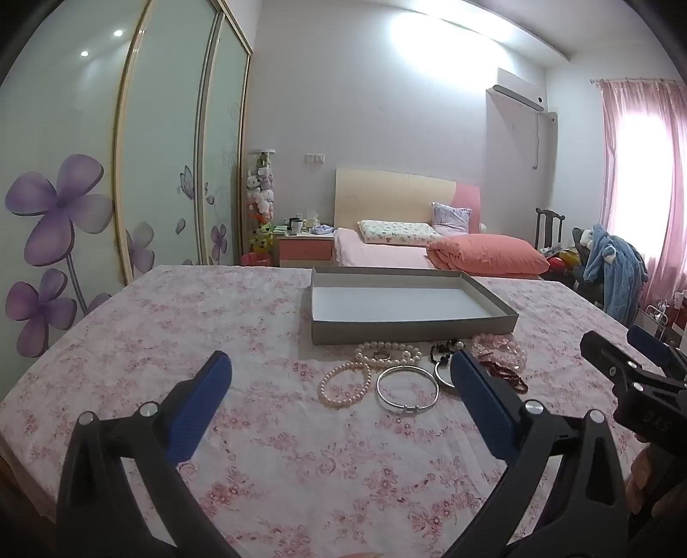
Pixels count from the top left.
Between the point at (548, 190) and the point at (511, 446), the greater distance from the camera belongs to the point at (548, 190).
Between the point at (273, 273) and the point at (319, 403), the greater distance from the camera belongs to the point at (273, 273).
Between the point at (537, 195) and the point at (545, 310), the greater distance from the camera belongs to the point at (537, 195).
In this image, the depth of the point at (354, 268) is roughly 51.8 centimetres.
